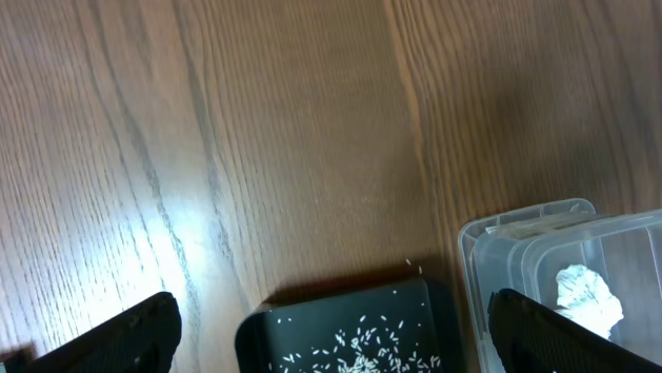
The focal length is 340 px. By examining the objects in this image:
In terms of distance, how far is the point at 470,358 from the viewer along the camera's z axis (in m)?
0.331

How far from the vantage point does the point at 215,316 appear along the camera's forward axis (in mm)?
315

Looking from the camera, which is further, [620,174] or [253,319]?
[620,174]

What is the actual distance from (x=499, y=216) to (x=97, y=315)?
0.386 meters

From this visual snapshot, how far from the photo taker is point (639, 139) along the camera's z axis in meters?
0.342

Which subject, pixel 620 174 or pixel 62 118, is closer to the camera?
pixel 62 118

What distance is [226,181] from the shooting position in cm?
31.4

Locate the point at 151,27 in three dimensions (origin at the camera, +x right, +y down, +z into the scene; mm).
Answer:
(-163, -143, 308)

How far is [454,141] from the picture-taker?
32.8 cm

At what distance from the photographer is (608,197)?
0.340m

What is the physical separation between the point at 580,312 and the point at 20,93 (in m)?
0.540

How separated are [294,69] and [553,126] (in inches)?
10.22

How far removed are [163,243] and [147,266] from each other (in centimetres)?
2.5

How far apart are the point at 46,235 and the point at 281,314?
22.2cm

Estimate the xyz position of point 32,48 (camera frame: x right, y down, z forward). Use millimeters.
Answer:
(-265, -122, 302)

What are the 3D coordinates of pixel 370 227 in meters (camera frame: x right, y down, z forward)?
(0.038, 0.038, 0.323)

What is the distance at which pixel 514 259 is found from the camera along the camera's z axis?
25.1 cm

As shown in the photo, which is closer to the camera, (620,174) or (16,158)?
(16,158)

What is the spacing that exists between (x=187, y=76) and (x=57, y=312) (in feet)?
0.797

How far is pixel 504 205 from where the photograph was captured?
33.2cm

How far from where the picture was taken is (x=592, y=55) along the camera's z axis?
1.106ft
